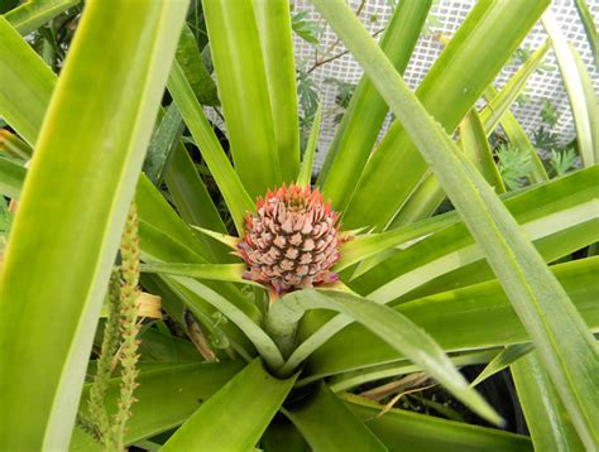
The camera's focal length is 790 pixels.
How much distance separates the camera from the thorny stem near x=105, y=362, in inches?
16.5in
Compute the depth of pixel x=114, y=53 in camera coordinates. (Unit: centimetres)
36.1cm
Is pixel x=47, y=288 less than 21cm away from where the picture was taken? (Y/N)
N
